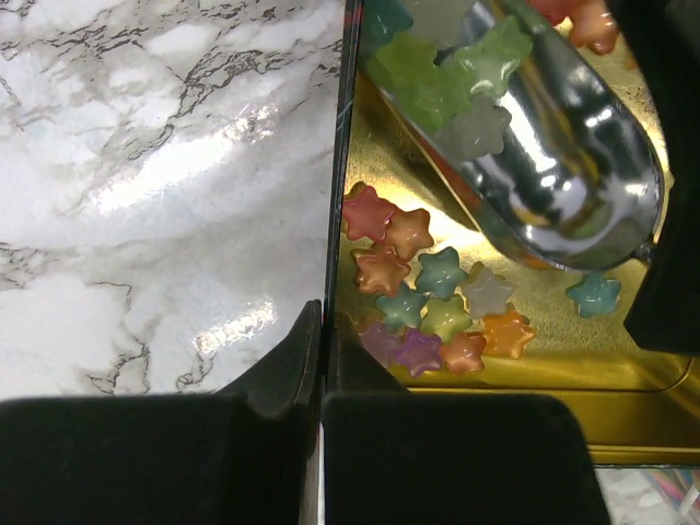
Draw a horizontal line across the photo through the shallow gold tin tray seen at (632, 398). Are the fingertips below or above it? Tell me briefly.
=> In the photo, the fingertips are above the shallow gold tin tray seen at (632, 398).
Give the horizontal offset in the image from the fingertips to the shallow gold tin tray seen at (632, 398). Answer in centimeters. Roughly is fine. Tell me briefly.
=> Something like 13 cm to the right.
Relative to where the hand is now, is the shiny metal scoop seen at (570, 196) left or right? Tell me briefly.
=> Right, that's it.
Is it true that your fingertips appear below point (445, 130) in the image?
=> Yes.
